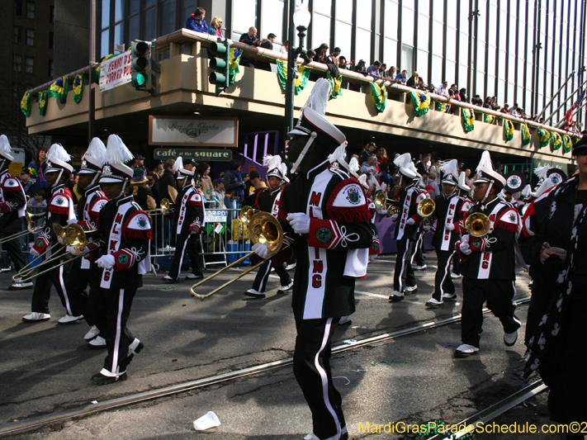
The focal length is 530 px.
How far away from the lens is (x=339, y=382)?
4.56m

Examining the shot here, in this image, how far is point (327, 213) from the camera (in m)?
3.33

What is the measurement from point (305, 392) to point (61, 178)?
4995mm

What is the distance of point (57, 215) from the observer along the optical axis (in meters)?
7.21

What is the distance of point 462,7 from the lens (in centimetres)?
2852

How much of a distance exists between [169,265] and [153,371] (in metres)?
6.29

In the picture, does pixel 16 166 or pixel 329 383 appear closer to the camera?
pixel 329 383

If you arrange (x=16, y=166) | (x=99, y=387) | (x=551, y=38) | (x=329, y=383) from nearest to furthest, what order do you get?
(x=329, y=383) < (x=99, y=387) < (x=16, y=166) < (x=551, y=38)

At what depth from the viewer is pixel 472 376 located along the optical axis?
15.9 feet

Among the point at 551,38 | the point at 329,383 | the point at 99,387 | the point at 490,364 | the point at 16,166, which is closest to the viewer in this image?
the point at 329,383

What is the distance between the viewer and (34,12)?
51423 mm

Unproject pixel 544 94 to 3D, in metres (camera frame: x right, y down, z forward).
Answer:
(18.37, -9.19, 38.73)

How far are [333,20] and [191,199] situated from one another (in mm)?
14751

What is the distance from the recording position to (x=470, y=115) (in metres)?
23.7

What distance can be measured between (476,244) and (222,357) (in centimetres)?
286

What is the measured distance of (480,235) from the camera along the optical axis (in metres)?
5.50

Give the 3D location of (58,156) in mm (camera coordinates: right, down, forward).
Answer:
(-3126, -844, 6991)

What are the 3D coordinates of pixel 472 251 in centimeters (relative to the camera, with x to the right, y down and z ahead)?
(191, 33, 563)

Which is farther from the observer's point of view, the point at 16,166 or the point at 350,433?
the point at 16,166

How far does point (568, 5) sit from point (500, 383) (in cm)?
4493

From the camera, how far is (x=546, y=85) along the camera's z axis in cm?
3898

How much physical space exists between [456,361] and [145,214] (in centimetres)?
334

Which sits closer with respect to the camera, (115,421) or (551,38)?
(115,421)
